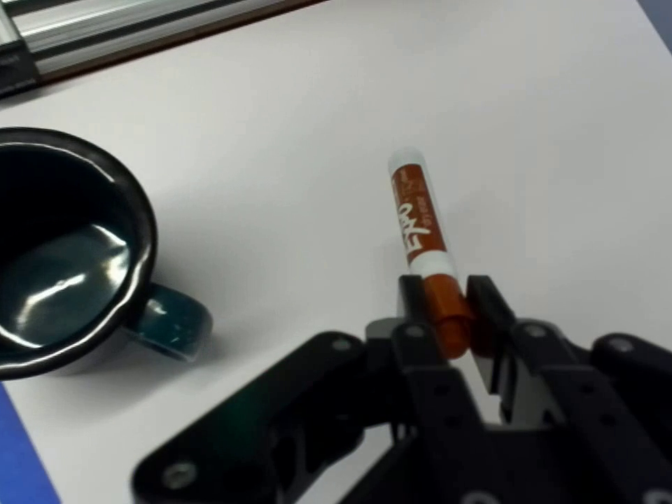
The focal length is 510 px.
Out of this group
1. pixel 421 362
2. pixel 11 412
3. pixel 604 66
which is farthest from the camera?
pixel 604 66

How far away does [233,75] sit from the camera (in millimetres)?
354

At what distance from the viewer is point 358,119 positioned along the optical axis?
0.37 m

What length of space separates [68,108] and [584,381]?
323mm

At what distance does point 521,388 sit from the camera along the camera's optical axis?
114 millimetres

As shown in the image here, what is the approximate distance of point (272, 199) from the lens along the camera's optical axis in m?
0.34

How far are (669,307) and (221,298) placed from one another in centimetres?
35.8

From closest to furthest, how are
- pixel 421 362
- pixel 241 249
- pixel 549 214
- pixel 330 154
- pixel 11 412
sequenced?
1. pixel 421 362
2. pixel 11 412
3. pixel 241 249
4. pixel 330 154
5. pixel 549 214

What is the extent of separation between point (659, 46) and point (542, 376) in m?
0.53

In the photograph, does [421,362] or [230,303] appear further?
[230,303]

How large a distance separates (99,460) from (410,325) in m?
0.23

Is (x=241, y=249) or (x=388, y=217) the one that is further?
(x=388, y=217)

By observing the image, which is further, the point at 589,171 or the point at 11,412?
the point at 589,171

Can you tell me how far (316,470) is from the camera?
113 mm

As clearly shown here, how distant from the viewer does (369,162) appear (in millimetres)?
369

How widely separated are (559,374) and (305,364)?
5.2 centimetres

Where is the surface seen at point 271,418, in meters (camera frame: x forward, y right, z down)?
(0.095, -0.012, 0.031)

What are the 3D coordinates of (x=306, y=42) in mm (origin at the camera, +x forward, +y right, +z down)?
(378, -22, -154)

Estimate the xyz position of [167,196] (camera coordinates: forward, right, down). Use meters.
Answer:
(0.322, -0.104, -0.035)

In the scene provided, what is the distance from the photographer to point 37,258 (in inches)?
11.11

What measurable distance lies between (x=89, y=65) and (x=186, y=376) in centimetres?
20.2

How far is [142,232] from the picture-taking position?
0.22 m

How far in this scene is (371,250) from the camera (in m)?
0.35
